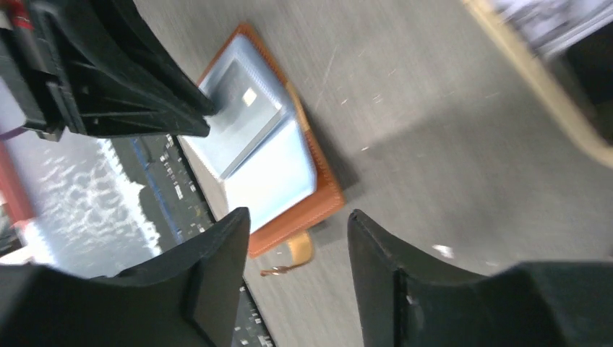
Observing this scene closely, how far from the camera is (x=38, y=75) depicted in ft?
0.544

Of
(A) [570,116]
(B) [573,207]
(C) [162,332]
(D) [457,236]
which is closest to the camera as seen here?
(C) [162,332]

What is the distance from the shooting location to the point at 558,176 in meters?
0.161

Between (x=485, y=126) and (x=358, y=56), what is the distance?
0.285 ft

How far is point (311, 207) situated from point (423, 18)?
0.135m

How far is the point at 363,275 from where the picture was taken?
0.384 feet

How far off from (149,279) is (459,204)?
17.8 centimetres

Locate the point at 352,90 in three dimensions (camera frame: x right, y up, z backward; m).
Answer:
(0.033, 0.058, -0.207)

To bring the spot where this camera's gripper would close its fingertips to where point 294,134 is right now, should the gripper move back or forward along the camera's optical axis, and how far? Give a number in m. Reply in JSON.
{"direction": "forward", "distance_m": 0.068}

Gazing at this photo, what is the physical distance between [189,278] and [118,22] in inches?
6.64

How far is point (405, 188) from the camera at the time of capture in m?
0.204

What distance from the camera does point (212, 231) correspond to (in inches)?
4.33

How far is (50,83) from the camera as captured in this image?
16.6 cm

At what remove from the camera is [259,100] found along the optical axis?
221 millimetres

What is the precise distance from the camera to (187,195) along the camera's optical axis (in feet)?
1.071

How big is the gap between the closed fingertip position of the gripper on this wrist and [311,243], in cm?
11.2

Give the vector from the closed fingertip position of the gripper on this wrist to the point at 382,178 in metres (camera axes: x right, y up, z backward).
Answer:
(0.057, 0.017, -0.062)

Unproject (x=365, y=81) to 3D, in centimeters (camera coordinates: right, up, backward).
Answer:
(4.0, 6.2, -20.1)

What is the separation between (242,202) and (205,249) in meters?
0.157

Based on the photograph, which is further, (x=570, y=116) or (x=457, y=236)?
(x=457, y=236)

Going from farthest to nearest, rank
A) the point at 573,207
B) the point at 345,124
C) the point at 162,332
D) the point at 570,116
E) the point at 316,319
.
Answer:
the point at 316,319, the point at 345,124, the point at 573,207, the point at 570,116, the point at 162,332

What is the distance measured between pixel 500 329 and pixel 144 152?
368 millimetres

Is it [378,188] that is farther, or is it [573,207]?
[378,188]

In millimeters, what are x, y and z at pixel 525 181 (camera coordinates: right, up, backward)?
(121, -2, -169)

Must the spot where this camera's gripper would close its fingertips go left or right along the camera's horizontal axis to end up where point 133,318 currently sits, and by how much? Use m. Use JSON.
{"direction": "left", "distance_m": 0.026}

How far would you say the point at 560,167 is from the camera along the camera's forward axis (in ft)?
0.522

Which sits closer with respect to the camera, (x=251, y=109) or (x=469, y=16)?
(x=469, y=16)
